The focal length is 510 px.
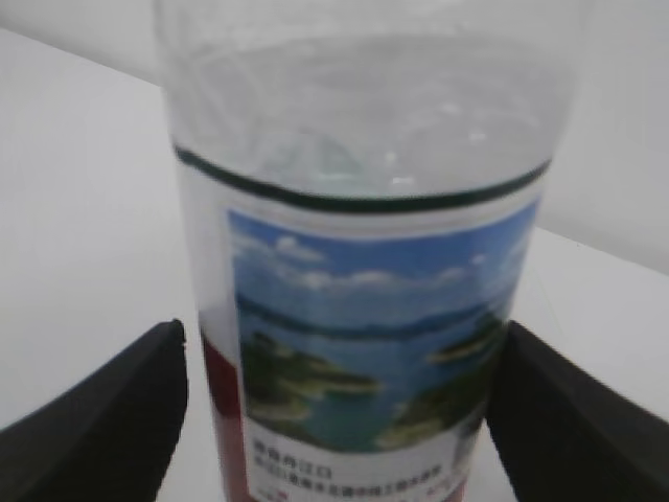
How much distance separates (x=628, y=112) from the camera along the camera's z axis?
0.271m

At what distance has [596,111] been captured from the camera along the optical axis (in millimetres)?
281

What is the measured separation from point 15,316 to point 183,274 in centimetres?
7.2

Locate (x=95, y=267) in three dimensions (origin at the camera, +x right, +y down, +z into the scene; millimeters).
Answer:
(-120, 17, 256)

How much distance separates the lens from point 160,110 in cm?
44.7

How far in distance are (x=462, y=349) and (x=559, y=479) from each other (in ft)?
0.080

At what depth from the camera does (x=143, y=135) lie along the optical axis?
400 millimetres

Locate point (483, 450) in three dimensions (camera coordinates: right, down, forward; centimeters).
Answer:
(5.1, 7.5, 17.8)

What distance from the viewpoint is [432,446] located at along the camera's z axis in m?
0.089

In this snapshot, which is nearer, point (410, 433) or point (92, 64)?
point (410, 433)

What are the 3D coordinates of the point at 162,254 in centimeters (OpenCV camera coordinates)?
(-9.1, 1.2, 26.9)

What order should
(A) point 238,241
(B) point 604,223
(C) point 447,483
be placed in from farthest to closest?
(B) point 604,223, (C) point 447,483, (A) point 238,241

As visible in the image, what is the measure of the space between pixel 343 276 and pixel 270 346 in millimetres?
19

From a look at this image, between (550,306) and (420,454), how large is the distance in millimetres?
177

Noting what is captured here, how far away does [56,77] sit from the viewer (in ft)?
1.690

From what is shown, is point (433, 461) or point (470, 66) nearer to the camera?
point (433, 461)

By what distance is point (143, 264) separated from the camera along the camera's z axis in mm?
261

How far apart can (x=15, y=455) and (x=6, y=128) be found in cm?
41.2

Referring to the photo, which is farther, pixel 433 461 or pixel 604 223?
pixel 604 223

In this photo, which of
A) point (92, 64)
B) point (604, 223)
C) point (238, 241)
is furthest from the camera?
point (92, 64)

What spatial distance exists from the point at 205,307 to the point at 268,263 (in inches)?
6.72

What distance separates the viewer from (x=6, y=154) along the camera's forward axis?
1.188 ft

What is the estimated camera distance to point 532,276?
26.4 cm
